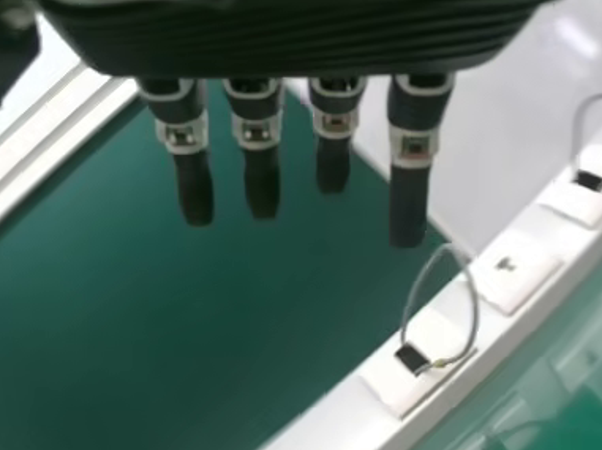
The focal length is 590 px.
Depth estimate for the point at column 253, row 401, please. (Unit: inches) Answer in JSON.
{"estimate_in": 22.6}

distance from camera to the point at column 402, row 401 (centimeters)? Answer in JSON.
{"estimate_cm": 51.0}

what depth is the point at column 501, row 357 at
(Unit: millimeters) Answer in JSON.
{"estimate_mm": 496}

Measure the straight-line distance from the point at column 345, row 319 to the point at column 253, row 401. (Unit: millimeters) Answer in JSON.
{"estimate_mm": 122}

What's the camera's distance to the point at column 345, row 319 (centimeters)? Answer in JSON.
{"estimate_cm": 57.7}

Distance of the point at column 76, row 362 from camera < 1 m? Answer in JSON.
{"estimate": true}

